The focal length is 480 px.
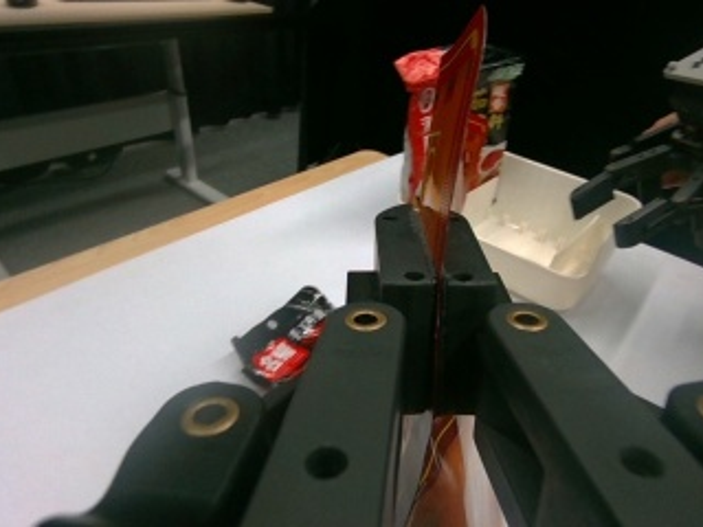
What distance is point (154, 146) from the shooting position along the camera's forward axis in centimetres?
242.6

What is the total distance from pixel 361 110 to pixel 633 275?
3.937ft

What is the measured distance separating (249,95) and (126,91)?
0.704 meters

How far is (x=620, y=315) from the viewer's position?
0.473 meters

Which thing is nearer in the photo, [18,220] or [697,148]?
[697,148]

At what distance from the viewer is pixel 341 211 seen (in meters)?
0.619

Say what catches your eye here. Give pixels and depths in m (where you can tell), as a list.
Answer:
- bag (453,132)
- tray (537,236): 0.573 m

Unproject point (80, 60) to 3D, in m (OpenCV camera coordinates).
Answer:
(-1.056, -0.795, 1.934)

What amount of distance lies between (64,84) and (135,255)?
1.798 metres

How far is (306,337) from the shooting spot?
412 mm

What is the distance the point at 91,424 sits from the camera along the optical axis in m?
0.344

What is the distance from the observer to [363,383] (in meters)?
0.063

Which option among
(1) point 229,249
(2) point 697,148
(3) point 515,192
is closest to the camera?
(2) point 697,148

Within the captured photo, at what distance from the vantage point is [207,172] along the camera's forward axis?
218.8cm

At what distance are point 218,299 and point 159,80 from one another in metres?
2.054

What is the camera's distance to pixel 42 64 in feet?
6.075

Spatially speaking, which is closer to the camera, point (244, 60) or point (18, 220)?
point (18, 220)

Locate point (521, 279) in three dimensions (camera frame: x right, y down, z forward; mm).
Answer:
(172, 17, 468)
